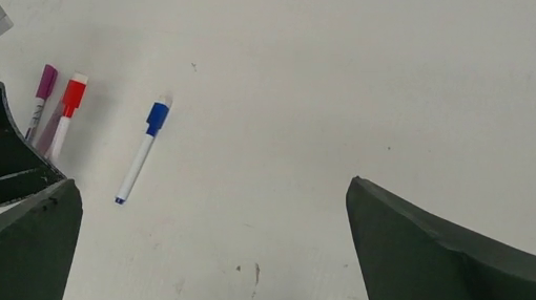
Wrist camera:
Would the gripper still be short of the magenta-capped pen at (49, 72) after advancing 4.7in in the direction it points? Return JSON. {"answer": true}
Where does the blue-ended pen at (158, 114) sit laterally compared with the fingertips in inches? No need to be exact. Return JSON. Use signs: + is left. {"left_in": 2}
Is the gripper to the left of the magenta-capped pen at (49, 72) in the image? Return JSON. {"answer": false}
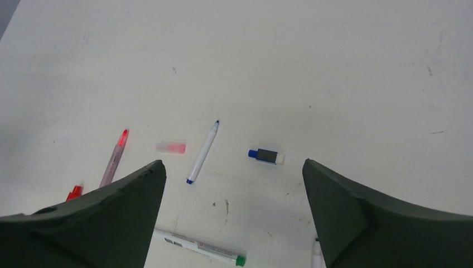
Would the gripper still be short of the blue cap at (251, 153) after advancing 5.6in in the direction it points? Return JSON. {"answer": false}
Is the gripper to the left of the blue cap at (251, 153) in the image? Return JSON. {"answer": true}
